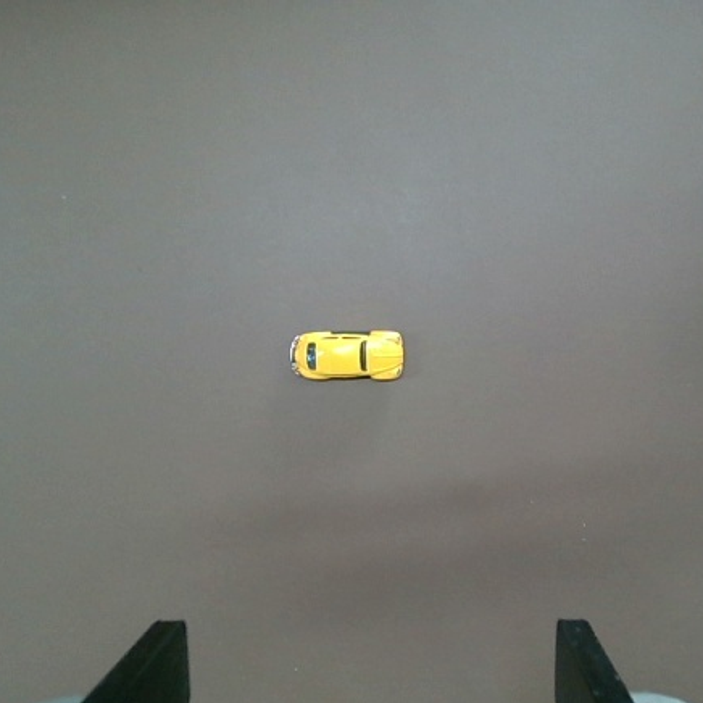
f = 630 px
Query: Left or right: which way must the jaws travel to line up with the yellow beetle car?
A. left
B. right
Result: A.
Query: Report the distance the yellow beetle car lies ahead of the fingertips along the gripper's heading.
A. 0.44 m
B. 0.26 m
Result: A.
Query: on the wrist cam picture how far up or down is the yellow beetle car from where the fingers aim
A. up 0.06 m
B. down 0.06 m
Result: A.
